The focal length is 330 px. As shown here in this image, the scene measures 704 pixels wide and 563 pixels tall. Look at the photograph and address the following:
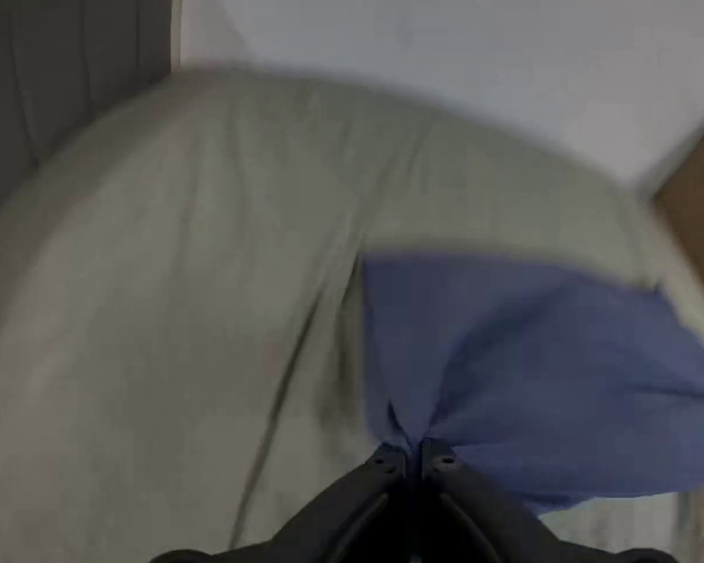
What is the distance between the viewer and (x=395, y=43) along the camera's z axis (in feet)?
2.151

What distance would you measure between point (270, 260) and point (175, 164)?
0.232 m

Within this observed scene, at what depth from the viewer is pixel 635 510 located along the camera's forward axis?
19.0 centimetres

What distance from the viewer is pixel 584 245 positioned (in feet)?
1.482

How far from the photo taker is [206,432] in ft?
0.702

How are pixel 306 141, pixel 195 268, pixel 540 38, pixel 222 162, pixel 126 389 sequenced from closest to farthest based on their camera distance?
pixel 126 389 < pixel 195 268 < pixel 222 162 < pixel 306 141 < pixel 540 38

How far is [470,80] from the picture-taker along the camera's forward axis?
2.255 feet

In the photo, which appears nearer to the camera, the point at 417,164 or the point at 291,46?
the point at 417,164

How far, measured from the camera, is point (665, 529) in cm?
17.0

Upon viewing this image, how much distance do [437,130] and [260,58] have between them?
1.689 feet

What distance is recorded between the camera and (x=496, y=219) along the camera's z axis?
17.14 inches

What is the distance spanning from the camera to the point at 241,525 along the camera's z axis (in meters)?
0.177

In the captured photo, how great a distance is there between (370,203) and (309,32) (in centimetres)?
59.1

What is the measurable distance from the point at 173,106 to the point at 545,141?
894 millimetres

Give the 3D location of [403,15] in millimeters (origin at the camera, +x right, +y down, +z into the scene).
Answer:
(85, -616, 601)

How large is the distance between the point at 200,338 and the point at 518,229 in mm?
423

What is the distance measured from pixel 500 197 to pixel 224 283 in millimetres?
420

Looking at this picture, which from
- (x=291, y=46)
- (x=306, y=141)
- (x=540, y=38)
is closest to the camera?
(x=306, y=141)

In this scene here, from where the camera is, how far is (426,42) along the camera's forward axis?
63.9 centimetres

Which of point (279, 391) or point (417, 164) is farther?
point (417, 164)

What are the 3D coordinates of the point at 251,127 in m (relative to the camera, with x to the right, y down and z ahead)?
(-0.168, -0.248, 0.490)

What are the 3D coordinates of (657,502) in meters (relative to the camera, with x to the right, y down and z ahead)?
(0.323, 0.242, 0.192)
